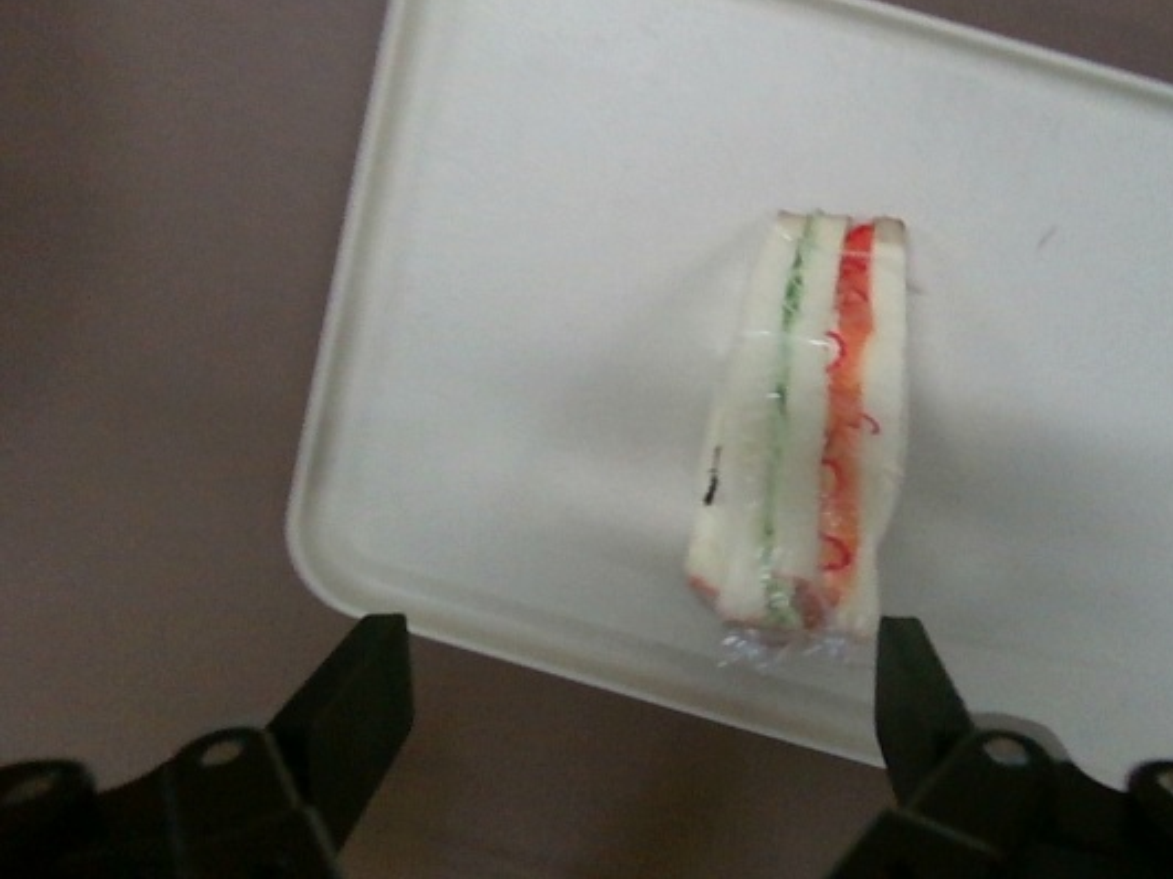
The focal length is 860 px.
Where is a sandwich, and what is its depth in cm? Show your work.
Position in the image: (800, 445)
Opposite edges: (775, 644), (840, 214)
Size in pixels = sqrt((840 - 775)^2 + (644 - 214)^2) = 435 px
True size ≈ 14.6 cm
Distance = focal length * true size / size in pixels = 860 * 14.6 / 435 = 28.9 cm
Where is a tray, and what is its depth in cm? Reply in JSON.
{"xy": [511, 151], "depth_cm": 30.6}
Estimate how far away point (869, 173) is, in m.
0.30
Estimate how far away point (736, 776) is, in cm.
34.2
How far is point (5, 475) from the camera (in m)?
0.34
